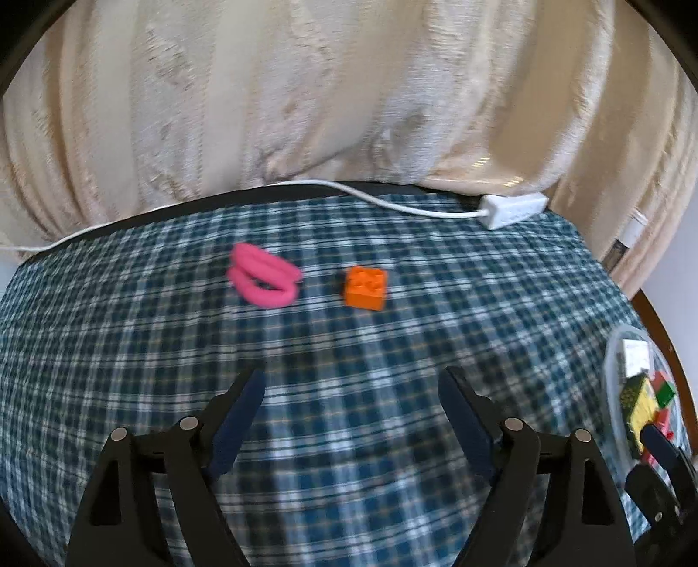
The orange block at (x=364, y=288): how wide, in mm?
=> 34 mm.
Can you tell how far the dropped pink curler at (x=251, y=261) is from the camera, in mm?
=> 229 mm.
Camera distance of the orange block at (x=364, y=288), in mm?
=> 222 mm.
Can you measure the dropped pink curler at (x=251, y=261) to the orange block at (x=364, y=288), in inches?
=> 4.1 in.
